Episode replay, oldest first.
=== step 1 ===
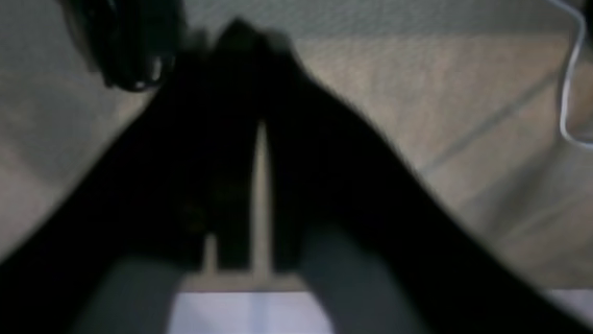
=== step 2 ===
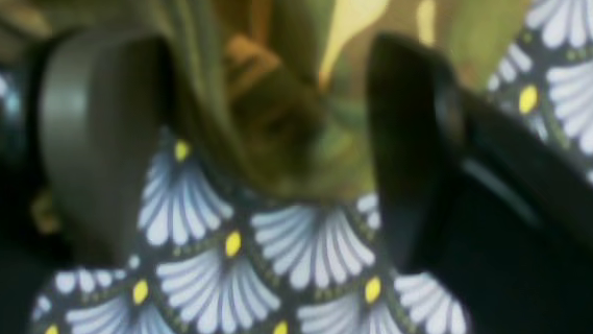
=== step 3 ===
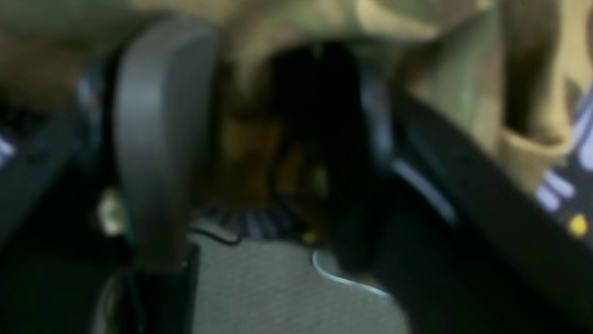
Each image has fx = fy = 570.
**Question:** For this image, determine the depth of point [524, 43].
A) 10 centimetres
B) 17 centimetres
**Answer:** A

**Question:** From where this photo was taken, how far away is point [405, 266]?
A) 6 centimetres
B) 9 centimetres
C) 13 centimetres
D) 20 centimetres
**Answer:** B

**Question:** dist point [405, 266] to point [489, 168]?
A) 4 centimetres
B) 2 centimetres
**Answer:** B

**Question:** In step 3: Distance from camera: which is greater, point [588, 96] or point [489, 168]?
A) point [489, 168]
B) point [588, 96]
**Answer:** B

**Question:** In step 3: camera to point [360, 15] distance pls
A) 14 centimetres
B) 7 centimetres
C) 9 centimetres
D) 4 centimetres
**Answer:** C

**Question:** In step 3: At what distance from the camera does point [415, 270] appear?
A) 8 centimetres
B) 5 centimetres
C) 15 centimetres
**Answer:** A

